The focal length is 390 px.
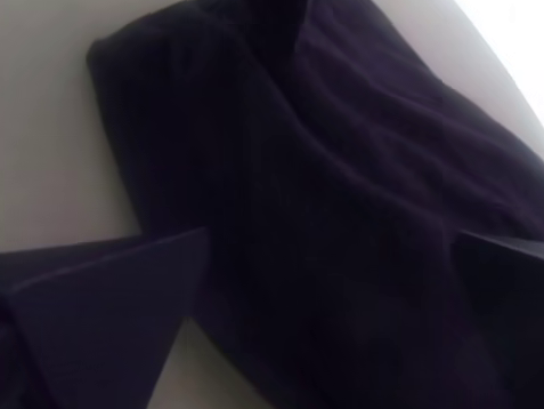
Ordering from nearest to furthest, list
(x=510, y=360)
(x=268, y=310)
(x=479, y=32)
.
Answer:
(x=510, y=360), (x=268, y=310), (x=479, y=32)

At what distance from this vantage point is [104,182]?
15.9cm

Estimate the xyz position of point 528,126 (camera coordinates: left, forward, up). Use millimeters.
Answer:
(-221, 281, 62)

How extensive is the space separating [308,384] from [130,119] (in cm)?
12.5

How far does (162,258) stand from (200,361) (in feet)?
0.27

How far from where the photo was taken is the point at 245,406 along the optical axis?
147 millimetres

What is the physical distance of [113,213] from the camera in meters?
0.16

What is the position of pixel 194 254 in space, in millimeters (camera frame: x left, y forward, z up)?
(20, 99, -13)

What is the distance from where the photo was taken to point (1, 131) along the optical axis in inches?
5.77

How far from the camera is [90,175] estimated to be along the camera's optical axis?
15.8 centimetres

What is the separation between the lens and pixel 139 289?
7.6 centimetres

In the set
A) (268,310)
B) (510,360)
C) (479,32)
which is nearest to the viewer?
(510,360)

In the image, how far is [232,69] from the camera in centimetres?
14.6

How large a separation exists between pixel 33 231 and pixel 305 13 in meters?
0.14

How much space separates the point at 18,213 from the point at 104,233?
40mm

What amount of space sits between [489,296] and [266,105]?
107 mm

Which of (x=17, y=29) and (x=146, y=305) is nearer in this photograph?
(x=146, y=305)

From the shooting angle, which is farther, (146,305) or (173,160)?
(173,160)

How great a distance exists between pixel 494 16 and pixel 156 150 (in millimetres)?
381

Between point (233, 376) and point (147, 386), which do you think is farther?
point (233, 376)

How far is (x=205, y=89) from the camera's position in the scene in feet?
0.48

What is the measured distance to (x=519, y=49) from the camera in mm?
329

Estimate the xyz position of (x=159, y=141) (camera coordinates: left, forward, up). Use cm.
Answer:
(4.7, 15.5, 2.4)
